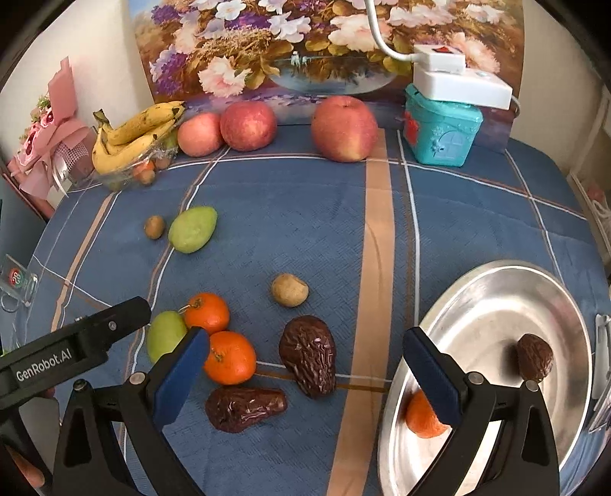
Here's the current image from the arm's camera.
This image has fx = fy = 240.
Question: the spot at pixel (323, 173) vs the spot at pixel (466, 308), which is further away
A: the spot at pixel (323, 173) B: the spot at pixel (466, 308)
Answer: A

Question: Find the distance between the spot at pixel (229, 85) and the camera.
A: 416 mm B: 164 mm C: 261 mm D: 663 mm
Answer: C

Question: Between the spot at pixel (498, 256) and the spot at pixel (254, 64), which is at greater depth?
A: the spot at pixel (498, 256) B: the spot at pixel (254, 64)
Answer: B

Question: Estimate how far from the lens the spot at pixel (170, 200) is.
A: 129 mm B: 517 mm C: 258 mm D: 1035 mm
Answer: C

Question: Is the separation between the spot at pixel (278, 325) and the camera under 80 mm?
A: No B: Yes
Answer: A

